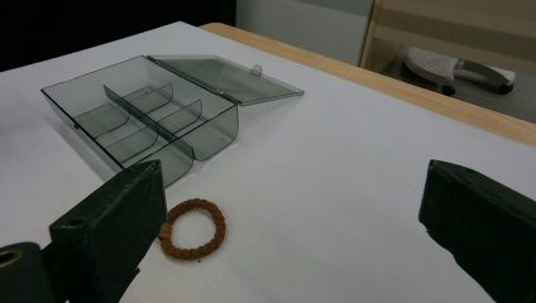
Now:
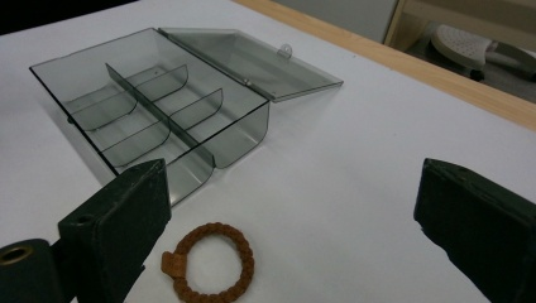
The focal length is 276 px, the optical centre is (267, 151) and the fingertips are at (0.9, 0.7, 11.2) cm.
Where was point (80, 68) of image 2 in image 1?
[82, 90]
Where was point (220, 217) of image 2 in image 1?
[199, 195]
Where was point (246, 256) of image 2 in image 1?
[219, 220]
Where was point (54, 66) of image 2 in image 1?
[62, 88]
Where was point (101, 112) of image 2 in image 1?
[100, 125]
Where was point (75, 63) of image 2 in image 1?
[78, 85]
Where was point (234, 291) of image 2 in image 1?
[209, 245]
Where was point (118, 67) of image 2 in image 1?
[114, 88]
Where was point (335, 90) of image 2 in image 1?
[298, 98]
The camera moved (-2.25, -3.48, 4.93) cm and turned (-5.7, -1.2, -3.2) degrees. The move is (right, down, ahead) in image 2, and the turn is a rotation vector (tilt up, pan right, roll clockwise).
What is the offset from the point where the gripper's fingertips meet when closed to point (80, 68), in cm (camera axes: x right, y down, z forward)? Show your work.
Same point in image 1: (82, 90)
Lens distortion: small
Corrected for the turn = (82, 90) rotated by (5.7, 1.2, 3.2) degrees = (90, 51)
Shift in y = 51 − 68 = -17 px
Pixels from centre = 51 − 151 = -100 px
Depth = (focal length × move down − pixels from centre × move ahead) / shift = (276 × (-3.48) − (-100) × 4.93) / (-17) = (-960.48 − (-493)) / (-17) = -467.48 / (-17) = 27.5 cm
Right of the camera ≈ -18.9 cm
Down from the camera ≈ -8.3 cm
Offset = (right, down, depth) − fingertips = (-18.9, -8.3, 27.5) − (0.9, 0.7, 11.2) = (-19.8, -9.0, 16.3) cm
Is that point where the fingertips would close? no
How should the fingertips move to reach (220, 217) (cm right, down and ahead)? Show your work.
Same point in image 1: (199, 195)
Lens distortion: small
Corrected for the turn = (199, 195) rotated by (5.7, 1.2, 3.2) degrees = (204, 163)
Shift in y = 163 − 217 = -54 px
Pixels from centre = 163 − 151 = 12 px
Depth = (focal length × move down − pixels from centre × move ahead) / shift = (276 × (-3.48) − 12 × 4.93) / (-54) = (-960.48 − 59.16) / (-54) = -1019.64 / (-54) = 18.9 cm
Right of the camera = (x − centre x) × depth / focal length = (220 − 267) × 18.9 / 276 = -3.2 cm
Down from the camera = (y − centre y) × depth / focal length = (217 − 151) × 18.9 / 276 = 4.5 cm
Offset = (right, down, depth) − fingertips = (-3.2, 4.5, 18.9) − (0.9, 0.7, 11.2) = (-4.1, 3.8, 7.7) cm
Is that point where the fingertips would close? no
